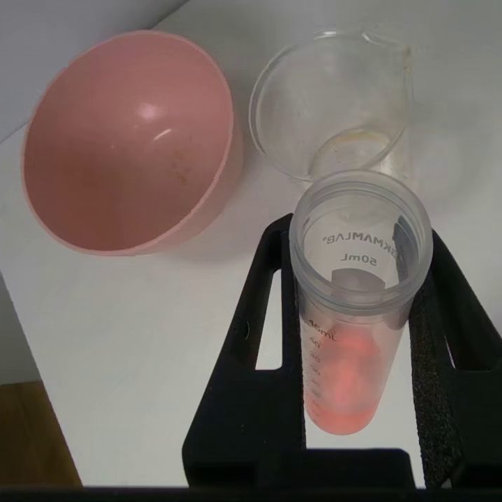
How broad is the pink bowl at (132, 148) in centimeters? approximately 14.3 cm
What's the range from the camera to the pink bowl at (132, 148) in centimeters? approximately 35.0 cm
